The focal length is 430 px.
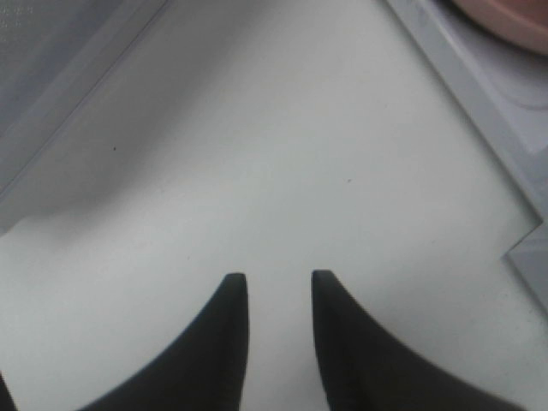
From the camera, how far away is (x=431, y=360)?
28.4cm

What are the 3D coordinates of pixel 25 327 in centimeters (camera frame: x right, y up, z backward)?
(-15.5, -8.5, -26.9)

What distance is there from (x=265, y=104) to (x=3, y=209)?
0.603 ft

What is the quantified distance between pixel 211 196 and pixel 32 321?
0.442 feet

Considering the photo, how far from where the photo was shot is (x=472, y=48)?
0.267 metres

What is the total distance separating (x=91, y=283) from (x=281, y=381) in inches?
5.37

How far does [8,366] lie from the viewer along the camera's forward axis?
266 millimetres

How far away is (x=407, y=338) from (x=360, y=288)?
0.044 metres

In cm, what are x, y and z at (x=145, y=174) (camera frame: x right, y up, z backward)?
(-8.6, 1.1, -28.8)

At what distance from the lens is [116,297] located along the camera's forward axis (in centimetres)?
27.6

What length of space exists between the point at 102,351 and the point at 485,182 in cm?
27.8

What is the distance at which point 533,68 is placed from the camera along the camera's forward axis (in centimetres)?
26.7

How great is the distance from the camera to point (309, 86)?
303 mm

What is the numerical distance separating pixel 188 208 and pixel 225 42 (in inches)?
4.72

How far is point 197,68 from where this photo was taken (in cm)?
30.0

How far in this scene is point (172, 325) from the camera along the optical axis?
0.275m

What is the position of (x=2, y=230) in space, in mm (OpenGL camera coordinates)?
(-174, -26, -277)

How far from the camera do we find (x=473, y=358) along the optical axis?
286mm
